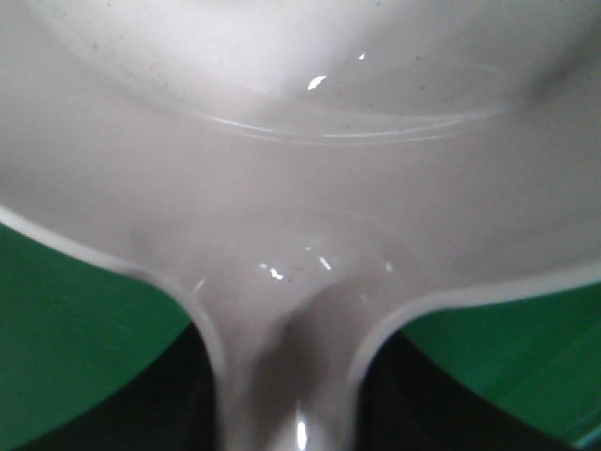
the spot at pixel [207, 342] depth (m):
0.089
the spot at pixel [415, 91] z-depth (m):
0.126
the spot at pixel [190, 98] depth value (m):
0.135
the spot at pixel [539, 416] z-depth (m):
0.179
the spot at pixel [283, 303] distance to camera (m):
0.104
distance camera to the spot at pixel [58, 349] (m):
0.212
